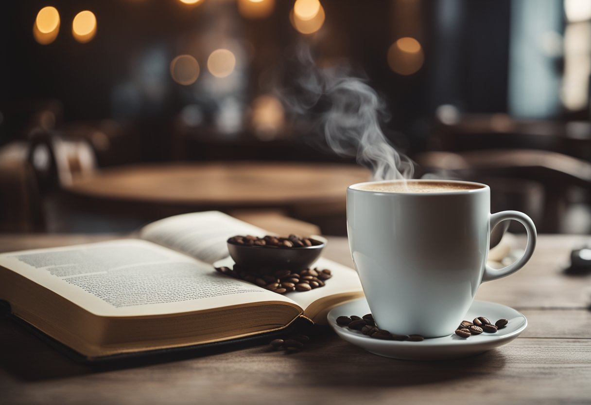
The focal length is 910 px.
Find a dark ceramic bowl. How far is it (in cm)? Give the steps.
Pixel: (275, 256)
Edges: (230, 255), (319, 256)
Size in the image = √((319 - 230)² + (256 - 255)²) = 89 px
True size ≈ 6.9 cm
Depth = focal length × true size / size in the image = 910 × 6.9 / 89 = 70.6 cm
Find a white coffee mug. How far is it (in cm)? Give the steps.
Pixel: (425, 251)
Edges: (356, 265), (535, 230)
Size in the image = √((535 - 356)² + (265 - 230)²) = 182 px
True size ≈ 12.4 cm
Depth = focal length × true size / size in the image = 910 × 12.4 / 182 = 62.0 cm
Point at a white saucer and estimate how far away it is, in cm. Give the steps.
Pixel: (434, 344)
Edges: (339, 335), (526, 326)
Size in the image = √((526 - 339)² + (335 - 326)²) = 187 px
True size ≈ 12.4 cm
Depth = focal length × true size / size in the image = 910 × 12.4 / 187 = 60.3 cm
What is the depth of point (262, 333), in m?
0.643
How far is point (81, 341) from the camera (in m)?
0.607
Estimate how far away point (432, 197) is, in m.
0.603
